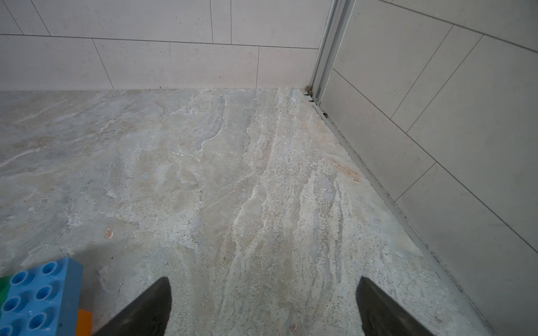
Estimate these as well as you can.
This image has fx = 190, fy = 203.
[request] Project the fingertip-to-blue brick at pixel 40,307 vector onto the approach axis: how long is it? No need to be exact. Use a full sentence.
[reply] The fingertips would draw even with the blue brick at pixel 40,307 after a forward move of 14 mm.
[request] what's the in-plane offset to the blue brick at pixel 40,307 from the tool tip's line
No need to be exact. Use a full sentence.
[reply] To point right at the blue brick at pixel 40,307, I need to shift 151 mm to the left and 42 mm down.
